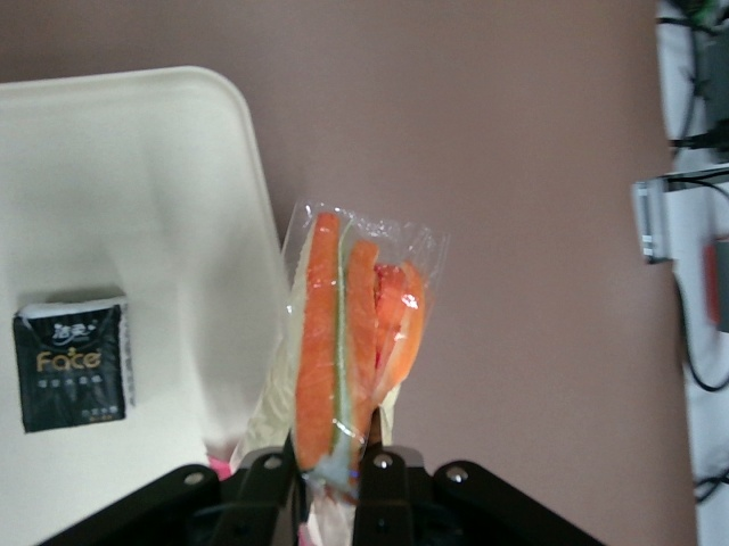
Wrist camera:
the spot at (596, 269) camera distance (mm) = 401
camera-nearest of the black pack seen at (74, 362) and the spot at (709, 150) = black pack seen at (74, 362)
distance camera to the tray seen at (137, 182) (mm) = 284
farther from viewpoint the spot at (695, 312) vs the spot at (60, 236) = spot at (695, 312)
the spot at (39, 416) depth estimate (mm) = 252
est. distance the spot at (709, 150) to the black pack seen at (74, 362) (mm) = 568
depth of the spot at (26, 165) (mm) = 265
